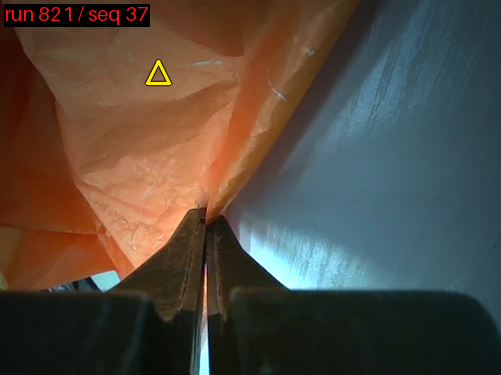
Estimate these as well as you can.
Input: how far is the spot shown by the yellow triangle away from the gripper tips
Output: 0.053 m.
